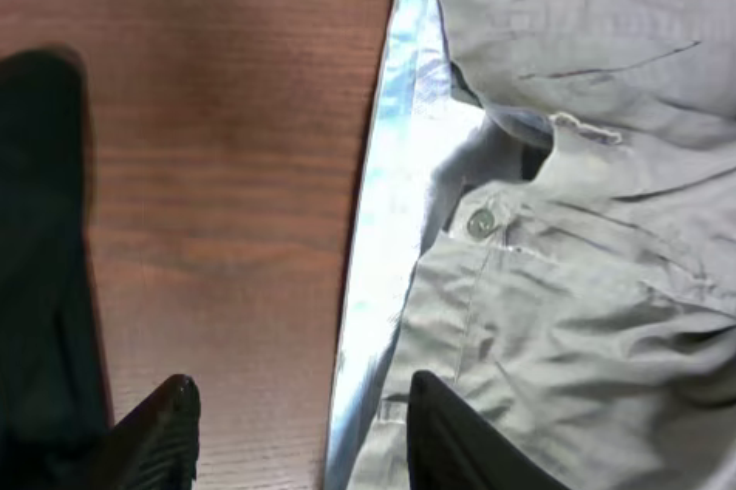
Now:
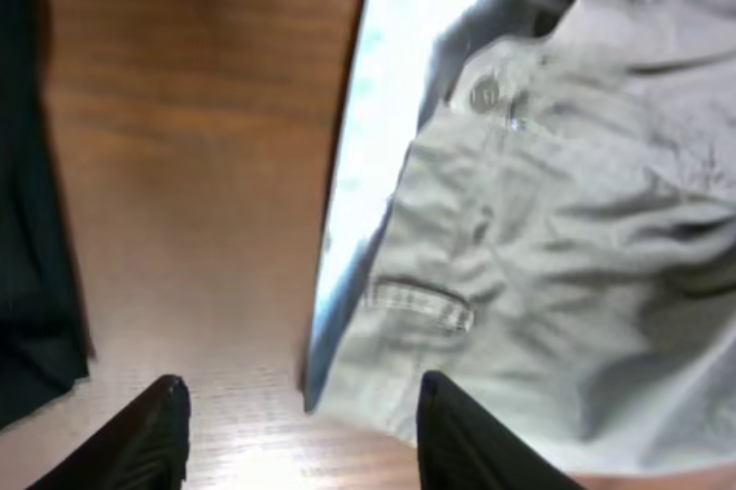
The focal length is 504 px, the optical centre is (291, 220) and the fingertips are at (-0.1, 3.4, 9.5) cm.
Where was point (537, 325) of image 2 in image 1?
[547, 440]
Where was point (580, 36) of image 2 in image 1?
[561, 177]
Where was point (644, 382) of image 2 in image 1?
out of view
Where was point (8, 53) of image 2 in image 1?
[59, 201]
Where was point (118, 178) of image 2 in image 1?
[148, 304]
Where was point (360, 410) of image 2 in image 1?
out of view
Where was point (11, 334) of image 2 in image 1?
[46, 458]
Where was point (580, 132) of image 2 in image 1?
[573, 252]
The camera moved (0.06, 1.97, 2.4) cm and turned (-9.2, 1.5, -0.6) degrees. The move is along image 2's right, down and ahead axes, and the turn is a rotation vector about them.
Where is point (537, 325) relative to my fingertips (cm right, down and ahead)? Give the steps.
In image 1: (547, 440)
Lens distortion: small, but the parallax is too slight for a reliable depth
Estimated depth ≈ 27.0 cm
Right of the camera = (x - centre x) * depth / focal length = (537 - 291) * 27.0 / 504 = 13.2 cm
Down from the camera = (y - centre y) * depth / focal length = (325 - 220) * 27.0 / 504 = 5.6 cm
From the fingertips = (right, down, depth) - fingertips = (13.2, 5.6, 27.0) - (-0.1, 3.4, 9.5) = (13.3, 2.2, 17.5) cm
If I closed now, would that point be between the fingertips? no
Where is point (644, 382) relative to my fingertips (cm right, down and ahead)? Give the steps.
In image 1: out of view, so can't triangulate
Estimated depth ≈ 26.8 cm
Right of the camera ≈ 19.0 cm
Down from the camera ≈ 8.7 cm
From the fingertips = (right, down, depth) - fingertips = (19.0, 8.7, 26.8) - (-0.1, 3.4, 9.5) = (19.1, 5.3, 17.3) cm
If I closed now, would that point be between the fingertips? no
